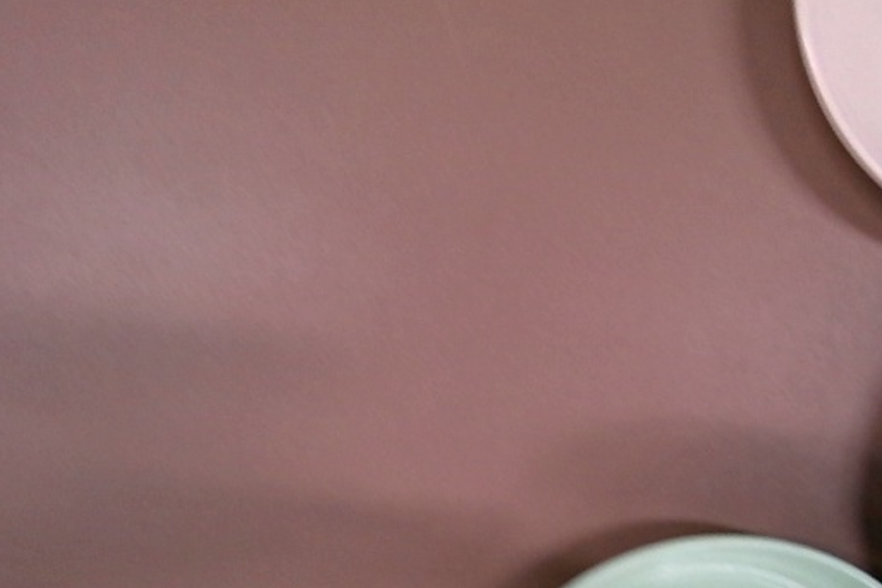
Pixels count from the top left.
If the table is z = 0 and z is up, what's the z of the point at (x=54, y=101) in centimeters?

approximately 0.0 cm

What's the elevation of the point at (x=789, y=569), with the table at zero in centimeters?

approximately 1.8 cm

